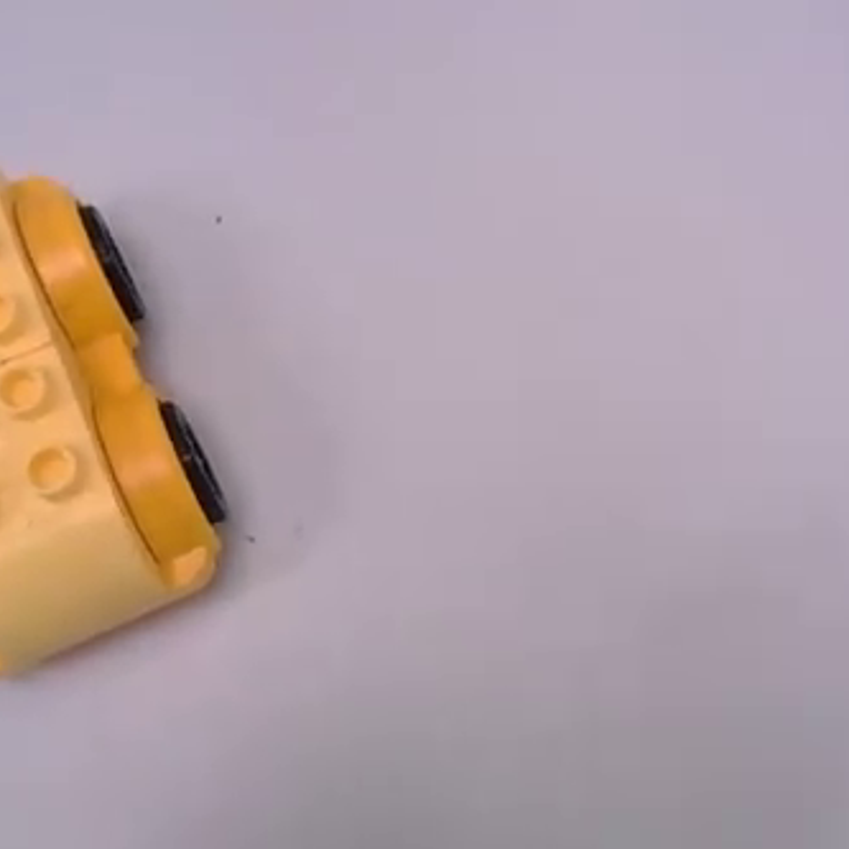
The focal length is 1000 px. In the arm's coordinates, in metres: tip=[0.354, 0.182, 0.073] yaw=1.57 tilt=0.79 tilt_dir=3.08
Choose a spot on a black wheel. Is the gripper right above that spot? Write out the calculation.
Black wheel: at (184, 439)
Where the gripper would land: (413, 768)
Error right in the picture ~ -0.044 m
Error up in the picture ~ 0.058 m
Picture right, in the arm's axes = (cos(yaw), sin(yaw)) = (cos(1.57), sin(1.57)) = (0.001, 1.000)
Picture up, in the arm's axes = (-sin(yaw), cos(yaw)) = (-1.000, 0.001)
Move = error right * picture right + error up * picture up = -0.044 * (0.001, 1.000) + 0.058 * (-1.000, 0.001) = (-0.058, -0.044) m
Goal = tip + move = (0.354, 0.182) + (-0.058, -0.044) = (0.296, 0.138) m
Distance to move = sqrt((-0.058)**2 + (-0.044)**2) = 0.073 m
Lined up (within 0.02 m)? 0.073 >= 0.02, so no
